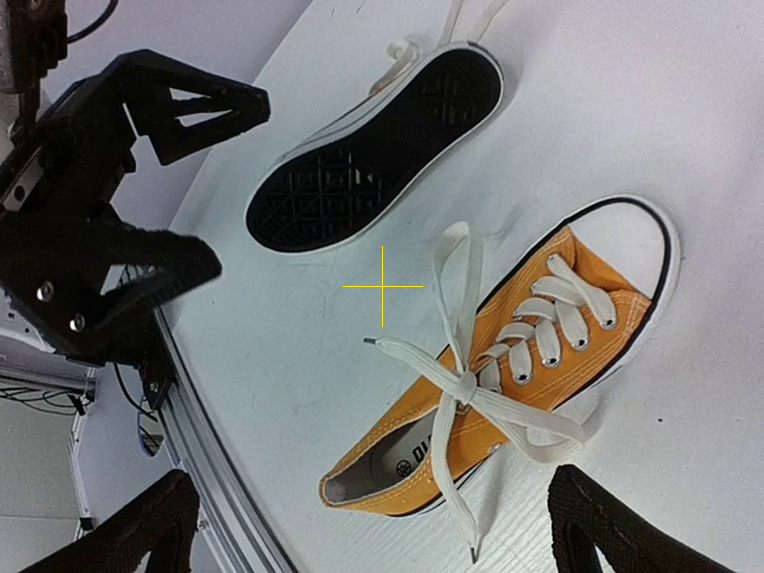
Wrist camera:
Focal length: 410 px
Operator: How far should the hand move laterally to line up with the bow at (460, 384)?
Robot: 3.8 cm right.
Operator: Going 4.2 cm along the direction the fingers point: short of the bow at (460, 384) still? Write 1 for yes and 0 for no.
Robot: 1
